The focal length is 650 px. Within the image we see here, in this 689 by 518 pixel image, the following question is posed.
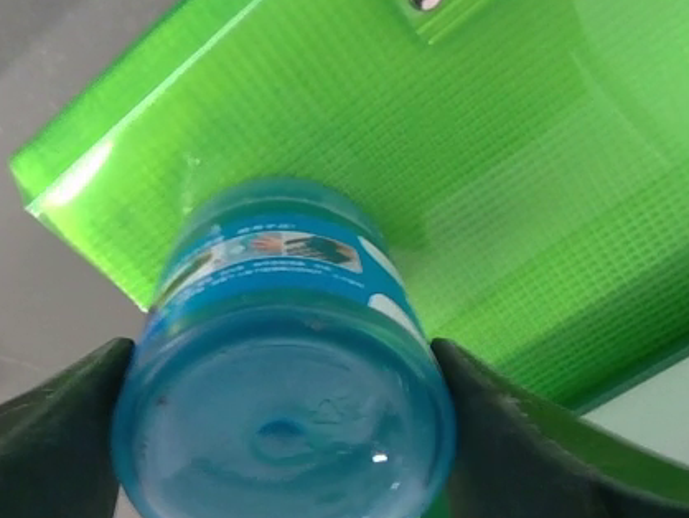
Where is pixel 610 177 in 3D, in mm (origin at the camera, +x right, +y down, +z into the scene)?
(70, -21, 176)

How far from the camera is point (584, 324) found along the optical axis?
0.192 meters

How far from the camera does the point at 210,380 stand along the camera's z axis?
11.0cm

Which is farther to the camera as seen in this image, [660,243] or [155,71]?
[660,243]

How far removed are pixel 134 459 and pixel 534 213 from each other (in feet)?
0.394

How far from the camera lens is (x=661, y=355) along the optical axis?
19.3cm

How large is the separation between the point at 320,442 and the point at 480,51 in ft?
0.334

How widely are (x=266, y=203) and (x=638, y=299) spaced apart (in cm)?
11.2

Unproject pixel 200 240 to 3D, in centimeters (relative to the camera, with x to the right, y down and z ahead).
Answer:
(-3.2, -0.4, 14.3)

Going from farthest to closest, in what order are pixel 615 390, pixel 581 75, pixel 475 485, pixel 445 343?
1. pixel 615 390
2. pixel 581 75
3. pixel 445 343
4. pixel 475 485

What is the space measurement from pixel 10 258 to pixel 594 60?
16.7cm

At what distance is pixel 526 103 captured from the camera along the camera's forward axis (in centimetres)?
16.7

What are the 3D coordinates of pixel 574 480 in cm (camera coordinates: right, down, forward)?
(2.7, 2.6, 7.8)

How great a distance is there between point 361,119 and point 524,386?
96 mm

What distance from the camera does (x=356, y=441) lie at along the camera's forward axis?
0.384ft

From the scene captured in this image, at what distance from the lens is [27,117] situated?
16.7 centimetres

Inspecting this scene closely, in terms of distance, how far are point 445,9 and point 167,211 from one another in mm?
87

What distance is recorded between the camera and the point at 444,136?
0.554 feet

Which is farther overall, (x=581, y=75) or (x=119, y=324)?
(x=119, y=324)

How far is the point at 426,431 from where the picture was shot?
0.383ft

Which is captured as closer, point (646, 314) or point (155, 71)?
point (155, 71)

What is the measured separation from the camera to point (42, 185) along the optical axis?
169 mm

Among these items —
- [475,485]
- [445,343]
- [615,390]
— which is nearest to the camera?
[475,485]
